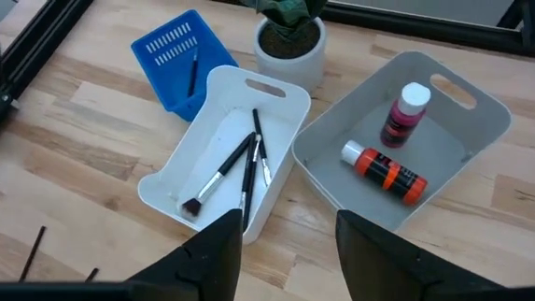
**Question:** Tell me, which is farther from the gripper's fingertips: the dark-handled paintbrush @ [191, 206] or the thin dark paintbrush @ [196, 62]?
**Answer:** thin dark paintbrush

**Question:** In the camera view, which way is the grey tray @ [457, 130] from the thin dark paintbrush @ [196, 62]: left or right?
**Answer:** right

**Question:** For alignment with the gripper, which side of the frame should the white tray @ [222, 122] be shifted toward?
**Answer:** right

